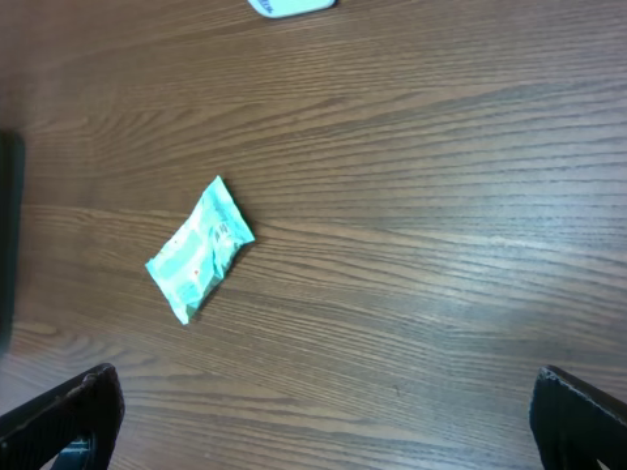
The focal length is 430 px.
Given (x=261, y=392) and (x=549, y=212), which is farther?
(x=261, y=392)

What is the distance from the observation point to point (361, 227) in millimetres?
375

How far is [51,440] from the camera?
73 millimetres

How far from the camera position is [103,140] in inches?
21.65

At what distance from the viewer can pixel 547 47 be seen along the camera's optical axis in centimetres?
31.5

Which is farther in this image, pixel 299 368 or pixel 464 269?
pixel 299 368

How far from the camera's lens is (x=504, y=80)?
0.328 meters

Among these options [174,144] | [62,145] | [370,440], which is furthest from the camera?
[62,145]

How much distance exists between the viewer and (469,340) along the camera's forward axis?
326 mm

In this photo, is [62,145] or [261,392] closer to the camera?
[261,392]

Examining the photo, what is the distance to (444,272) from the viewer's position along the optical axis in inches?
13.33

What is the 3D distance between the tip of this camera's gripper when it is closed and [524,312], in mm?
265

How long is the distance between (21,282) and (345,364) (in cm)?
50.7

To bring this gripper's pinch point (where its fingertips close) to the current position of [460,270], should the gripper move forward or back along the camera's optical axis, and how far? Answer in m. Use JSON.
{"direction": "forward", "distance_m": 0.238}

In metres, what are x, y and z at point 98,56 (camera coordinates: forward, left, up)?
(0.570, 0.288, 0.239)

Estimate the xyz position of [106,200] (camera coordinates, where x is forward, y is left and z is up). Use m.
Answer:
(0.539, 0.261, 0.044)

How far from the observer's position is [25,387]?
587 mm

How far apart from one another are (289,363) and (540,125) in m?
0.293

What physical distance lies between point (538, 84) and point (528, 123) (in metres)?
0.031

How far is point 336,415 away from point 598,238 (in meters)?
0.253

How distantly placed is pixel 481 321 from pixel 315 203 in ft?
0.581

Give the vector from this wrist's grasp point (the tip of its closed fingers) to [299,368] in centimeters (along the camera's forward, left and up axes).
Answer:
(29.8, 1.5, -8.9)

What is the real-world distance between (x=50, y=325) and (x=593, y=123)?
651 millimetres

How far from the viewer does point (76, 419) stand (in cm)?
8.0

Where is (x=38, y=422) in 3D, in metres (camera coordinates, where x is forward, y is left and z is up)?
(0.070, 0.045, -0.031)

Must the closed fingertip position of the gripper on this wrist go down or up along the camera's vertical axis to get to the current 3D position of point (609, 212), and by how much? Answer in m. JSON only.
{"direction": "up", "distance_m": 0.050}

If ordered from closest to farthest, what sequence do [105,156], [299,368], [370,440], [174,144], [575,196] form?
[575,196] < [370,440] < [299,368] < [174,144] < [105,156]
